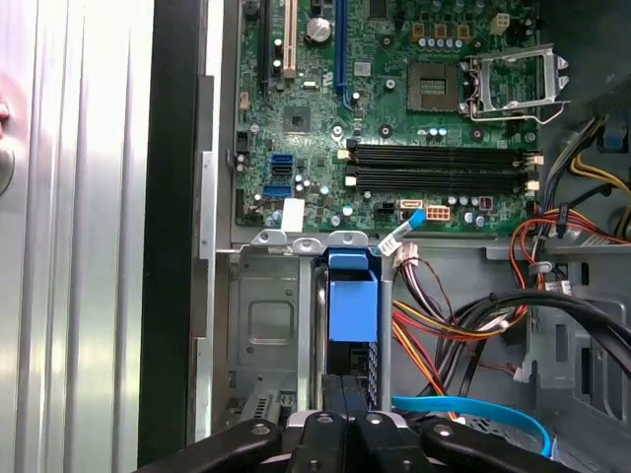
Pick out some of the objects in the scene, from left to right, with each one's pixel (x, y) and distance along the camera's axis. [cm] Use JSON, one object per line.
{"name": "green motherboard", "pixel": [319, 80], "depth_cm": 32.1}
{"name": "blue cable connector", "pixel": [391, 242], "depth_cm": 26.9}
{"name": "blue flat cable", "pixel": [500, 414], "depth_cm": 19.0}
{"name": "black cable bundle", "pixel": [614, 336], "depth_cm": 21.9}

